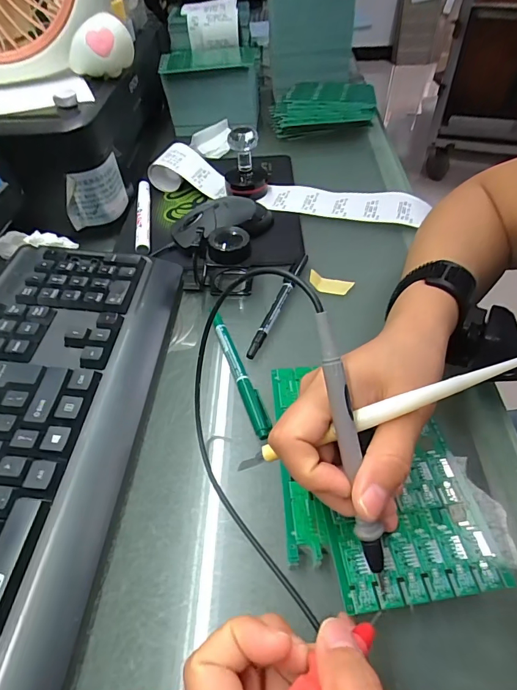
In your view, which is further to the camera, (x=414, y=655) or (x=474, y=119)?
(x=474, y=119)

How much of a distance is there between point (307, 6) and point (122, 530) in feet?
2.388

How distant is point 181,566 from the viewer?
0.794ft

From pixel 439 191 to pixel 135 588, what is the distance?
83.57 inches

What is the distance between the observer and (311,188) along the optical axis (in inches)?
19.80

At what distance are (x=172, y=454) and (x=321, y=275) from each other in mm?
225

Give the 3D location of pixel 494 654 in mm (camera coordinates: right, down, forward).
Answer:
(123, 161, 211)

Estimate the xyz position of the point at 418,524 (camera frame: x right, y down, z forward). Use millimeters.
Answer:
(91, 101, 229)

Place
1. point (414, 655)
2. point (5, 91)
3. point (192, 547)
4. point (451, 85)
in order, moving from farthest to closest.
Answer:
point (451, 85)
point (5, 91)
point (192, 547)
point (414, 655)

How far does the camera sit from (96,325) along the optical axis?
33.3cm

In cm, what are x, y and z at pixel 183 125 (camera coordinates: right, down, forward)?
(-11.9, -34.6, 63.8)

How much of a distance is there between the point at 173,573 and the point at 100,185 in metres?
0.385

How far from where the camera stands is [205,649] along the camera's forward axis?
0.160 metres

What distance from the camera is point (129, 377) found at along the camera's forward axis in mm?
318

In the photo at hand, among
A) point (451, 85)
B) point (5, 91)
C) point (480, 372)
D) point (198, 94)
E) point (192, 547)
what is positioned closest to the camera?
point (480, 372)

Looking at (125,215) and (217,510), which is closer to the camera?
(217,510)

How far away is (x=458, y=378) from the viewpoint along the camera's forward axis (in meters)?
0.194

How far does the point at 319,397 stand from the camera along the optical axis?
20.0 cm

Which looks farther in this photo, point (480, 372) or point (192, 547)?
point (192, 547)

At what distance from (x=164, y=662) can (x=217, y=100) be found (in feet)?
2.151

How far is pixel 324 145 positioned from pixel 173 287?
37.7 centimetres

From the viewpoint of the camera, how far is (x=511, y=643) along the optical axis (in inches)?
8.39

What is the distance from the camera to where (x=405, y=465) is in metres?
0.189
